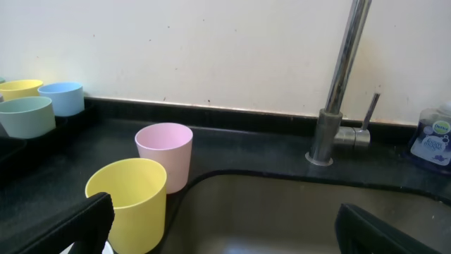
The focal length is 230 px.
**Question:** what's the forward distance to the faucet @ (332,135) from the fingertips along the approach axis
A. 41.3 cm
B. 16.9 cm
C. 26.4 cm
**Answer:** C. 26.4 cm

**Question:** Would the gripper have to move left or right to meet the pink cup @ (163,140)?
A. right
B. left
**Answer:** B. left

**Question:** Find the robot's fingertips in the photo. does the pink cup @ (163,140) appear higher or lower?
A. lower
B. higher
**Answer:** B. higher

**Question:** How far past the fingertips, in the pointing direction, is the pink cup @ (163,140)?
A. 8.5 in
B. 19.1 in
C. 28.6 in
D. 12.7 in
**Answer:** A. 8.5 in

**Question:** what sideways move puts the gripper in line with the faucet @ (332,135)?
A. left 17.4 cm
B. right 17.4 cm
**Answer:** B. right 17.4 cm

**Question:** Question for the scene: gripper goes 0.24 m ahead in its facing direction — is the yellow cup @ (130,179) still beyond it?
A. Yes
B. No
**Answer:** B. No

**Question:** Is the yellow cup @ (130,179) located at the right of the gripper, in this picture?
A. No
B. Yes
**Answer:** A. No

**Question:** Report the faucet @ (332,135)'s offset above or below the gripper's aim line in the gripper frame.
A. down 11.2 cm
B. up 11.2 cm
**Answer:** A. down 11.2 cm

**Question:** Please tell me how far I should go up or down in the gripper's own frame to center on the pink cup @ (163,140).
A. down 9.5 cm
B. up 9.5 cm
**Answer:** A. down 9.5 cm

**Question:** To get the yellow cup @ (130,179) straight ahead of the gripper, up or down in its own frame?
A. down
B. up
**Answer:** A. down

